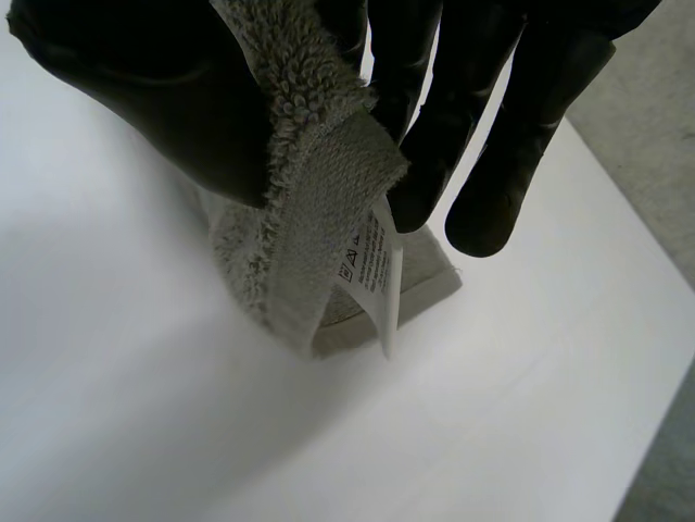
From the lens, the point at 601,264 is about 505 mm away.
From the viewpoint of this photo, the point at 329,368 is 276 mm away.
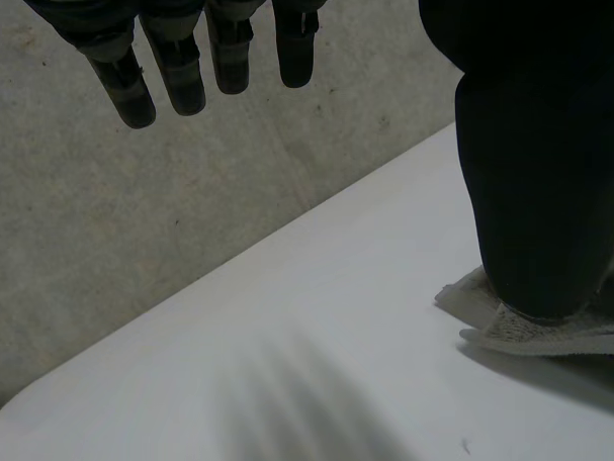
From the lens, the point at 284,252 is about 592 mm away.
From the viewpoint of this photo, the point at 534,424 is 199 mm away.
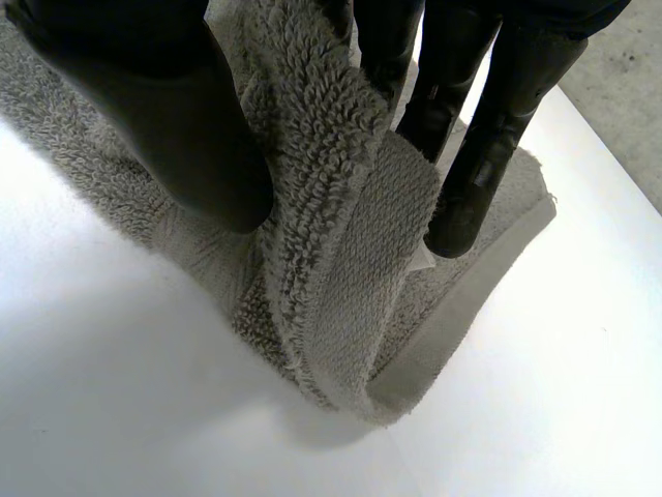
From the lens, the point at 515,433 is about 197 mm away.
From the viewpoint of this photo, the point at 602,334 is 275 mm away.
